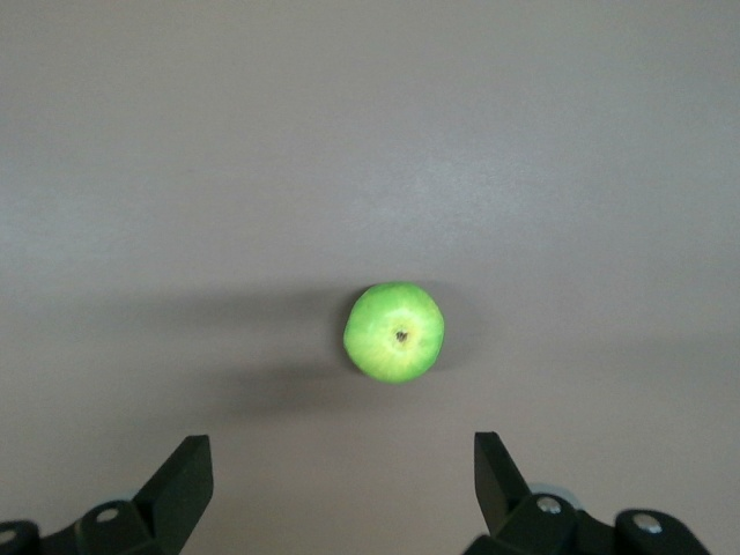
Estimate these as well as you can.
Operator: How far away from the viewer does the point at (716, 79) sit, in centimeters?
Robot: 37
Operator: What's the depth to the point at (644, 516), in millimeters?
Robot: 96
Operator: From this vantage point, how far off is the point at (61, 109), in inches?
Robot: 15
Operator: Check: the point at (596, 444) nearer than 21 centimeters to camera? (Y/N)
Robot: N
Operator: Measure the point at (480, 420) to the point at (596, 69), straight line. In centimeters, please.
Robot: 31
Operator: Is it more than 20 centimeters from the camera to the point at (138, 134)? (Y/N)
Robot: Y
